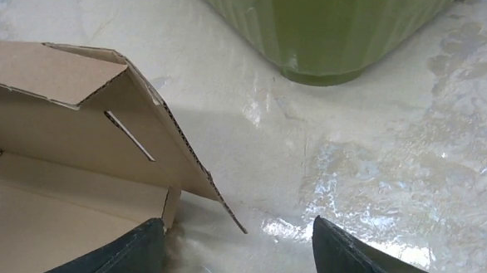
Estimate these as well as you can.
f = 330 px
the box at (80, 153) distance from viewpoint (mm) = 223
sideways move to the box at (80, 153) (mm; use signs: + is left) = 108
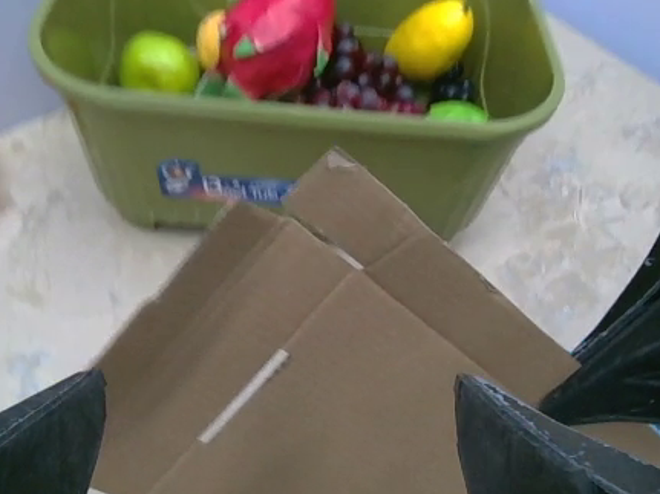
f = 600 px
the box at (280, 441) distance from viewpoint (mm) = 233
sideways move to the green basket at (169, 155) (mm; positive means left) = 91
